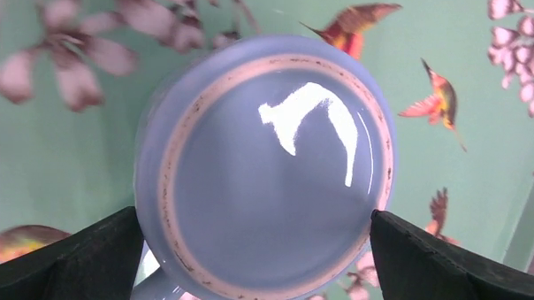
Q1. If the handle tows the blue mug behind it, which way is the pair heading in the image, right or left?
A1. left

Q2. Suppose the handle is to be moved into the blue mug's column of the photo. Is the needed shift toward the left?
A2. no

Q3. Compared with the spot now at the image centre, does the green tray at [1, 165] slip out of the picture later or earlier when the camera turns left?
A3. later

